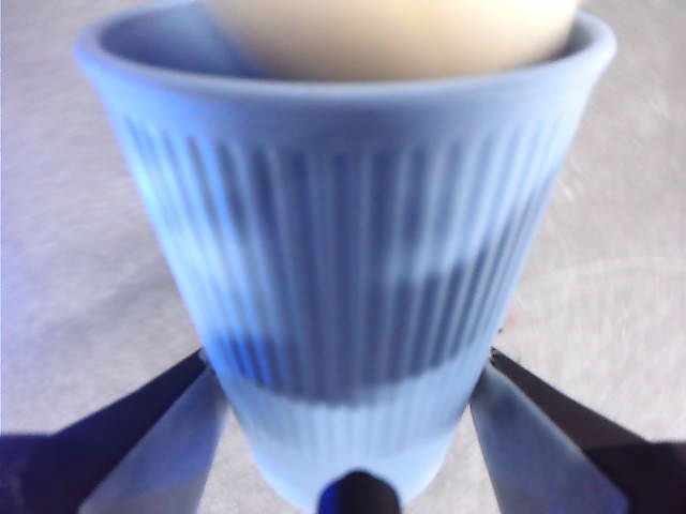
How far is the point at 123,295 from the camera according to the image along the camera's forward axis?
0.614 feet

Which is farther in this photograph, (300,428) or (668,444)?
(300,428)

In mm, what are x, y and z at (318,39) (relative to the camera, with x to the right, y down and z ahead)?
(-8, -50, 112)

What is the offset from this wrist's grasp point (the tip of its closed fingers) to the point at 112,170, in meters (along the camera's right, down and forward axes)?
(-0.086, -0.056, 0.040)

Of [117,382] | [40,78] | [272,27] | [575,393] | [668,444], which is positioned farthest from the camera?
[575,393]

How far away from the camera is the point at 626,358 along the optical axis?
0.432 meters

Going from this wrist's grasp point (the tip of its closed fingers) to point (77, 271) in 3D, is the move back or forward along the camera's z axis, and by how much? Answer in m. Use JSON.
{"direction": "forward", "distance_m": 0.043}

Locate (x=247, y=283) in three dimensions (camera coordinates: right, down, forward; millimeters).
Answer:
(-15, 4, 68)

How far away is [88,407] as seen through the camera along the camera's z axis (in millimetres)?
191

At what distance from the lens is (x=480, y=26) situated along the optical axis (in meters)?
0.109

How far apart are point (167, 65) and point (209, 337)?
52mm

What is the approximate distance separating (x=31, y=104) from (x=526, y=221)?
0.526 feet

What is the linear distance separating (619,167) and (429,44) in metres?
0.297

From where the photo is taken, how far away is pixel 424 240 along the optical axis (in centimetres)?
6.3

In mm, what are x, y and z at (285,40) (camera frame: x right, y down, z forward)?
(-15, -49, 110)

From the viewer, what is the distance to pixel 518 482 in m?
0.054

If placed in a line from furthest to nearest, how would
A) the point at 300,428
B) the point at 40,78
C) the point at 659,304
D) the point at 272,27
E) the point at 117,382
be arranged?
the point at 659,304
the point at 117,382
the point at 40,78
the point at 272,27
the point at 300,428

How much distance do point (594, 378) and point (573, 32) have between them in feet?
1.223

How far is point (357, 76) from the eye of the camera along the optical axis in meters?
0.116

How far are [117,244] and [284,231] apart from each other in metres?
0.145

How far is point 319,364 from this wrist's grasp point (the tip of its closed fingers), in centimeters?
5.7

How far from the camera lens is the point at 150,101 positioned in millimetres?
53

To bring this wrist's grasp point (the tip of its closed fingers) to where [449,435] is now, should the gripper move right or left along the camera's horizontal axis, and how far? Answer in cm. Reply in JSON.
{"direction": "right", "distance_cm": 1.7}

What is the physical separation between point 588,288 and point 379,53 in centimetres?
31.8

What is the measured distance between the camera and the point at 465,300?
7.4 cm

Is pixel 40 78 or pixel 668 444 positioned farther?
pixel 40 78

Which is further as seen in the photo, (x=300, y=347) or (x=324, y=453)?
(x=324, y=453)
